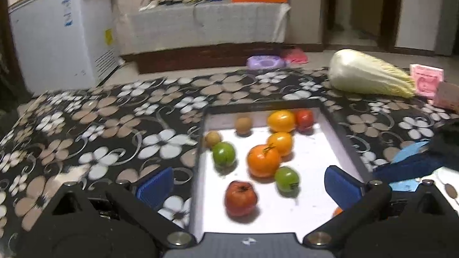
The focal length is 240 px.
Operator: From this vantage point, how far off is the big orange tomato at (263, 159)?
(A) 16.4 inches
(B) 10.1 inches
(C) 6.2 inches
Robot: (B) 10.1 inches
